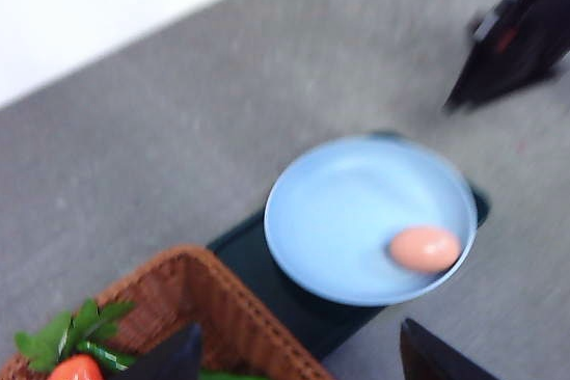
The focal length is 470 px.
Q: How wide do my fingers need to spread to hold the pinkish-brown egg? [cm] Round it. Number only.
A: 5
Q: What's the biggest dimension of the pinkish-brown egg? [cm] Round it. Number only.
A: 7
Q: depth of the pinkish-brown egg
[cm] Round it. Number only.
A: 44
